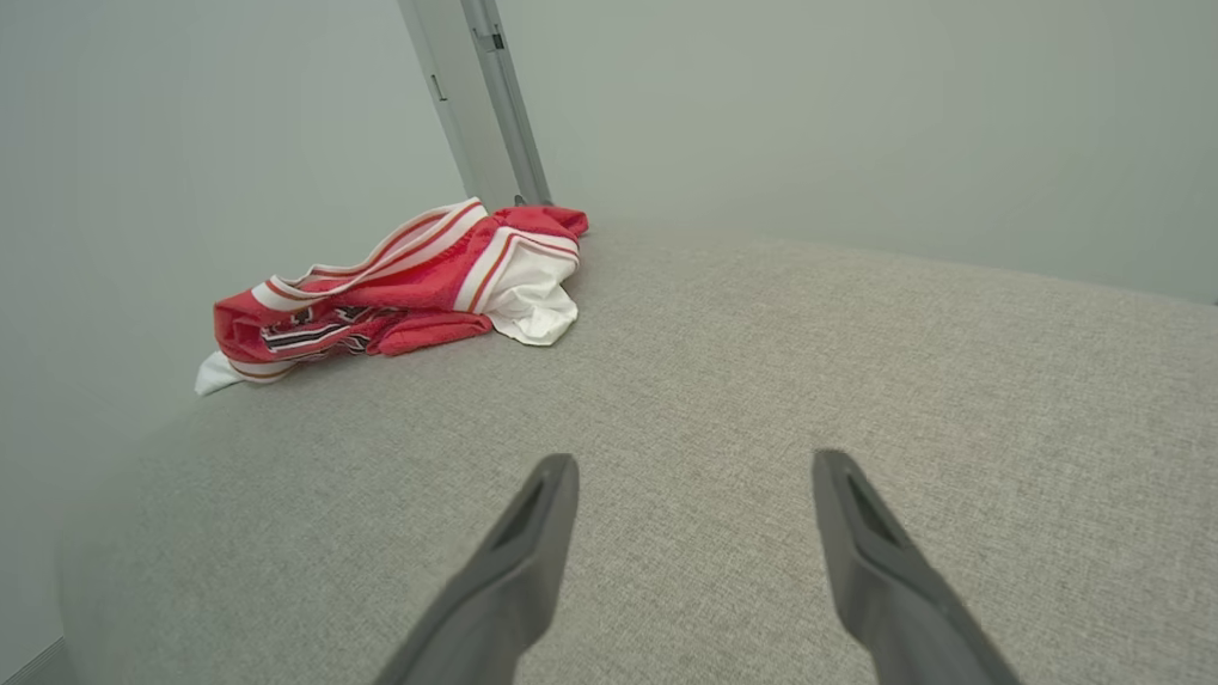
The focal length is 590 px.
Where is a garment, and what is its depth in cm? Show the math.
Position in the image: (465, 273)
Edge pixels: (214, 314), (577, 262)
Span in the image = √((577 − 214)² + (314 − 262)²) = 367 px
Actual span ≈ 23.1 cm
Distance from the camera = focal length × actual span ÷ span in the image = 590 × 23.1 ÷ 367 = 37.1 cm
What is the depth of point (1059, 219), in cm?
59.4
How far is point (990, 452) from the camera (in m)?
0.24
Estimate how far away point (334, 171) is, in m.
0.77
